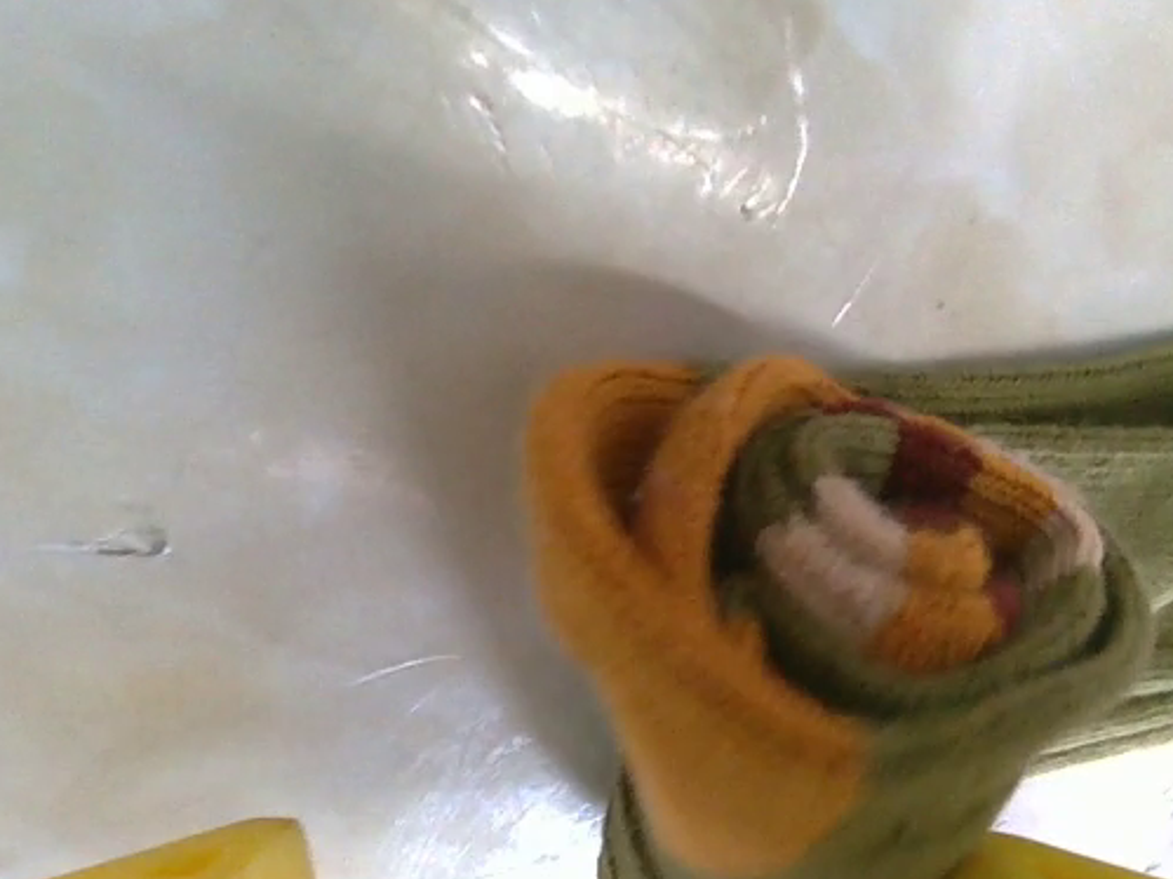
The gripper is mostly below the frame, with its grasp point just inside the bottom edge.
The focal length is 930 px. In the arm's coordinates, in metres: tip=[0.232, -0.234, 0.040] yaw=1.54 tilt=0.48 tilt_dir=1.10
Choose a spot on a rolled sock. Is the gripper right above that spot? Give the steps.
Rolled sock: at (870, 647)
Where the gripper would land: (528, 686)
Error right in the image ≈ 0.020 m
Error up in the image ≈ 0.029 m
Image right, in the arm's axes = (cos(yaw), sin(yaw)) = (cos(1.54), sin(1.54)) = (0.031, 1.000)
Image up, in the arm's axes = (-sin(yaw), cos(yaw)) = (-1.000, 0.031)
Move = error right · image right + error up · image up = 0.020 · (0.031, 1.000) + 0.029 · (-1.000, 0.031) = (-0.028, 0.021) m
Target = tip + move = (0.232, -0.234) + (-0.028, 0.021) = (0.204, -0.213) m
Length of the move = √((-0.028)² + 0.021²) = 0.035 m
Lined up (within 0.02 m)? 0.035 ≥ 0.02, so no
